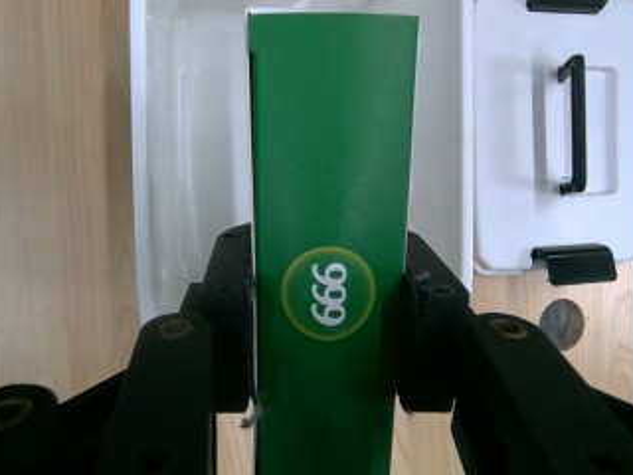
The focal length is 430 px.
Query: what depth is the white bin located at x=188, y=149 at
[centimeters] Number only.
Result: 32.4
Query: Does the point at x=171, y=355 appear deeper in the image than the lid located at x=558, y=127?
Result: No
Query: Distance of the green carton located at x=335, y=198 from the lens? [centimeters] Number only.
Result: 8.2
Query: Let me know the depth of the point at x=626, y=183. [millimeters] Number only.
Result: 400
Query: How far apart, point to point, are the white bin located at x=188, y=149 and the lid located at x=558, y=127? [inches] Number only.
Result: 12.1
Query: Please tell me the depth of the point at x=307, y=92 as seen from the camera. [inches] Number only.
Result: 3.0
